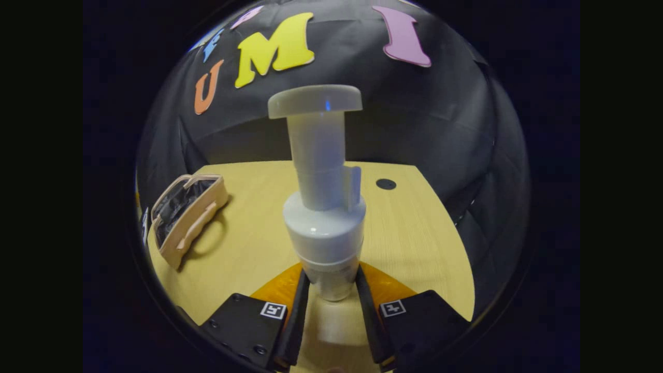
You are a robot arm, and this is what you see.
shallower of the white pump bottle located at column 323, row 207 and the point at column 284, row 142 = the white pump bottle located at column 323, row 207
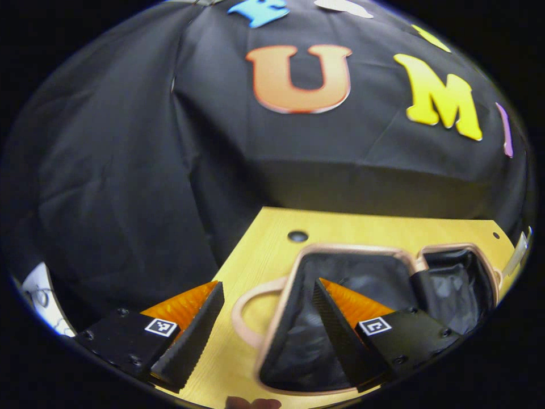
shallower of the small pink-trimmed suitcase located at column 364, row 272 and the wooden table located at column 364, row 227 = the small pink-trimmed suitcase
